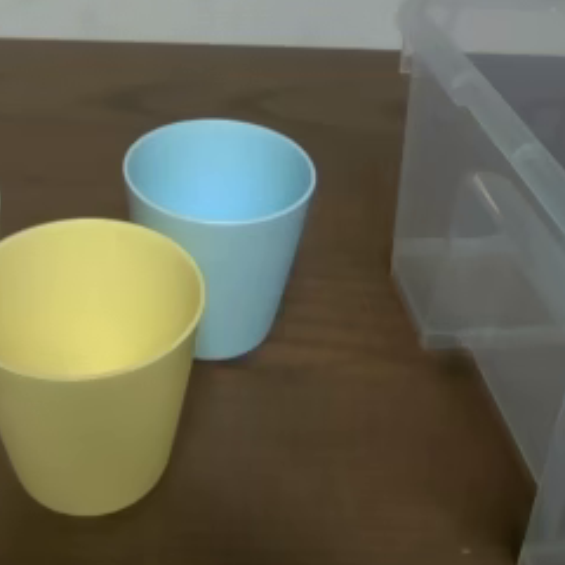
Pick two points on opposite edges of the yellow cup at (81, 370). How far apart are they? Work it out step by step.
True size ≈ 10.3 cm
Endpoints: (81, 220), (81, 516)
Size in the image = 516 - 220 = 296 px
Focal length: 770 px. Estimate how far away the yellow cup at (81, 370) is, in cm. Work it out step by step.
Depth = focal length * true size / size in the image = 770 * 10.3 / 296 = 26.8 cm
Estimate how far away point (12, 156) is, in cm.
46.2
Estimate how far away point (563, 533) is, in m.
0.233
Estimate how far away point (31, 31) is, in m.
0.596
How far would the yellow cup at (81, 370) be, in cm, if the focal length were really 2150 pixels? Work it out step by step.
Depth = focal length * true size / size in the image = 2150 * 10.3 / 296 = 74.8 cm
